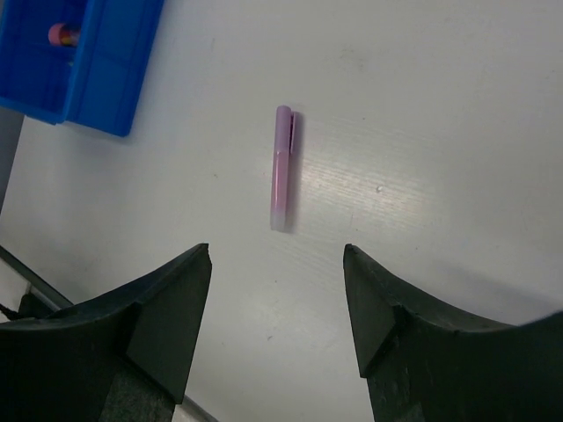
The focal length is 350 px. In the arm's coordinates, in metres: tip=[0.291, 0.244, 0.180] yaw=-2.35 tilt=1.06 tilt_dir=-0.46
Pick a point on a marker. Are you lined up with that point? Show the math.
Marker: pixel (284, 114)
Where the gripper would land if it went straight down: (376, 249)
Gap right in the image: about -0.076 m
Gap up in the image: about 0.124 m
Image right, in the arm's axes = (cos(yaw), sin(yaw)) = (cos(-2.35), sin(-2.35)) = (-0.703, -0.711)
Image up, in the arm's axes = (-sin(yaw), cos(yaw)) = (0.711, -0.703)
Move = gap right * image right + gap up * image up = -0.076 * (-0.703, -0.711) + 0.124 * (0.711, -0.703) = (0.142, -0.033) m
New position = tip + move = (0.291, 0.244) + (0.142, -0.033) = (0.433, 0.211) m
Length of the move = sqrt(0.142^2 + (-0.033)^2) = 0.146 m
Lined up (within 0.02 m)? 0.146 >= 0.02, so no
